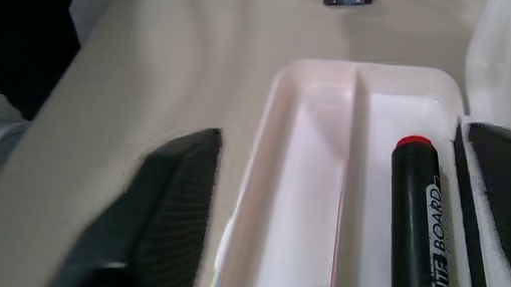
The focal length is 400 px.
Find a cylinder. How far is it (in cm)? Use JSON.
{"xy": [416, 242], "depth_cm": 12.7}
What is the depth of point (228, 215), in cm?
14.8
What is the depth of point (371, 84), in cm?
18.6
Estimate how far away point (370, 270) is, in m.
0.136
